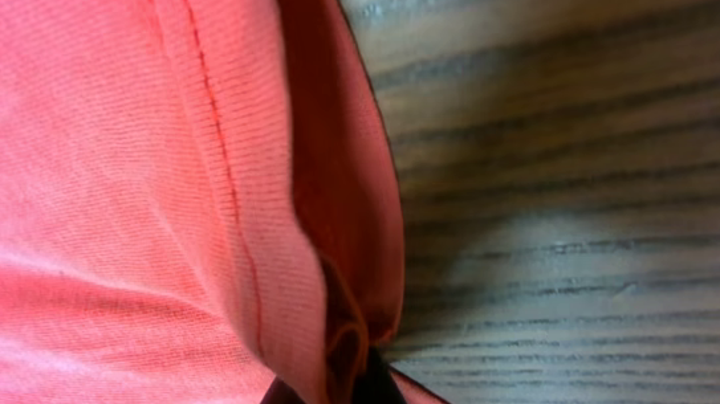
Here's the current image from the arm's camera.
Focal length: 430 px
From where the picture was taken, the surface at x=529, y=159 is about 6.1 centimetres away.
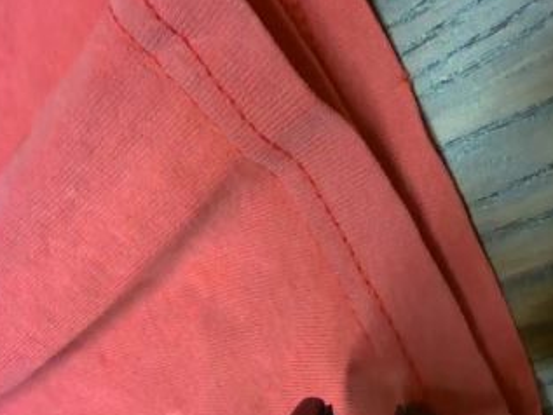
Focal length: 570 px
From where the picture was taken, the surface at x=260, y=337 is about 11.6 centimetres away.
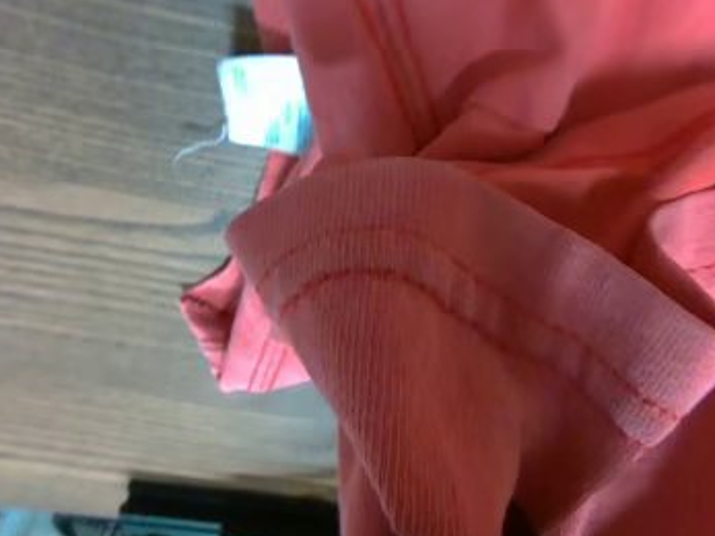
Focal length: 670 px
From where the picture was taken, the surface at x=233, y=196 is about 21.7 centimetres away.
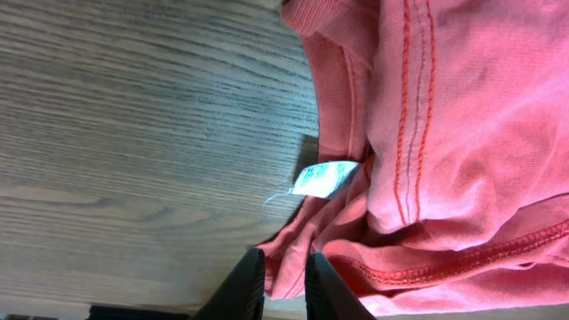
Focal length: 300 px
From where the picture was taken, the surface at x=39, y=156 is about 15.7 centimetres away.
